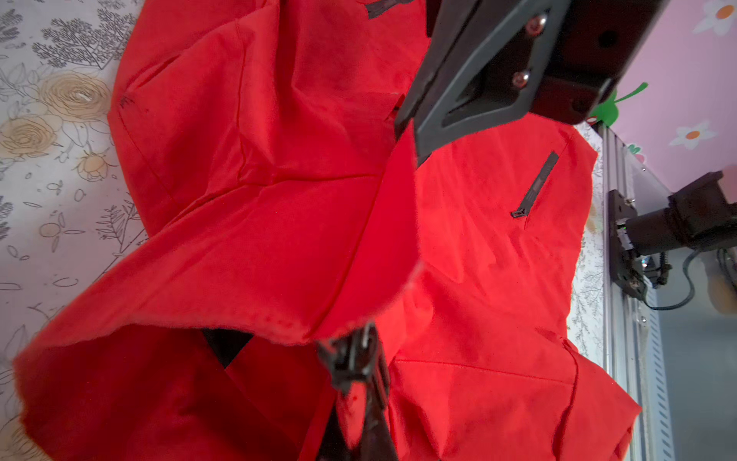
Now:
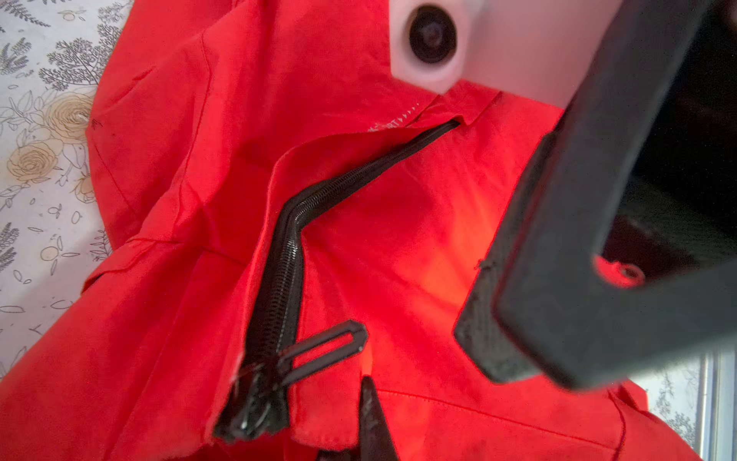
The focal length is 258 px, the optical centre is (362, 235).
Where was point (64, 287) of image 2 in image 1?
[68, 264]
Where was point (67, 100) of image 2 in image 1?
[66, 78]
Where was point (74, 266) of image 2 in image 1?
[78, 243]
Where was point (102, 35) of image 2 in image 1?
[102, 20]
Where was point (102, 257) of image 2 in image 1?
[110, 236]
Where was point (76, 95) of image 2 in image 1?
[75, 73]
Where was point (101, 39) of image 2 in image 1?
[102, 23]
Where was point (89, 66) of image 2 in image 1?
[89, 47]
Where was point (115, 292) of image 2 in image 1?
[179, 247]
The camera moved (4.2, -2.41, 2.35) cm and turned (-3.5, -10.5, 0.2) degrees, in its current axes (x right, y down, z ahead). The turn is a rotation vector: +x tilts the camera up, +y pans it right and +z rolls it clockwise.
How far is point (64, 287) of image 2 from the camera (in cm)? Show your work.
Same point in image 1: (68, 264)
Lens distortion: small
Corrected for the turn = (68, 264) rotated by (3.5, 10.5, -0.2) degrees = (160, 246)
Parallax in x = 160 - 64 = 96 px
Pixels from centre = 160 - 362 = -202 px
Depth = (focal length * move right - pixels from centre * move ahead) / parallax = (258 * 4.2 - (-202) * 2.35) / 96 = (1083.6 - (-474.7)) / 96 = 1558.3 / 96 = 16.2 cm
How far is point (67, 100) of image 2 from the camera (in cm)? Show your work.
Same point in image 1: (66, 78)
Lens distortion: small, but non-square pixels can throw off triangulation
Estimated depth: about 19.2 cm
